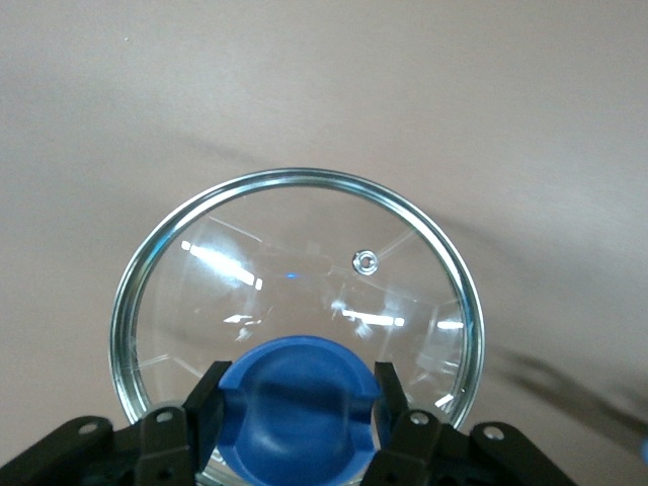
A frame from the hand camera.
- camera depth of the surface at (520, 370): 346mm.
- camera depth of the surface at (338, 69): 306mm.
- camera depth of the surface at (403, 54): 301mm.
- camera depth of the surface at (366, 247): 314mm.
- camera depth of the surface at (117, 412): 385mm.
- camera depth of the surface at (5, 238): 355mm.
